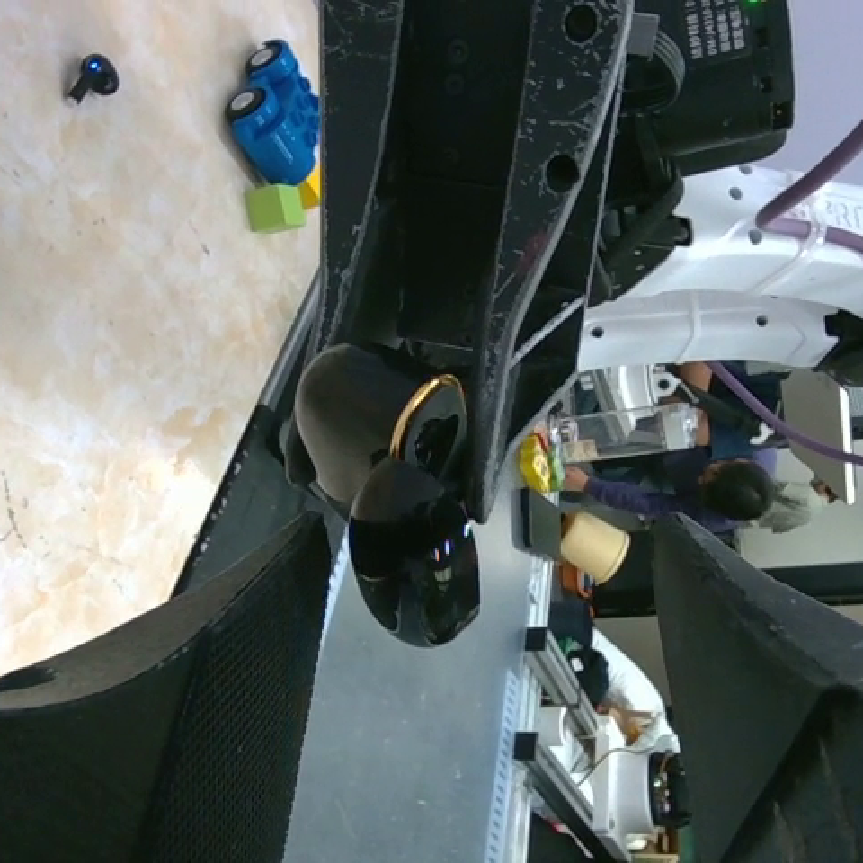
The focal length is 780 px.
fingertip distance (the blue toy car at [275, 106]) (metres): 0.423
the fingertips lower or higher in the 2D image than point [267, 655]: higher
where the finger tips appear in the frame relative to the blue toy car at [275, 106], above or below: below
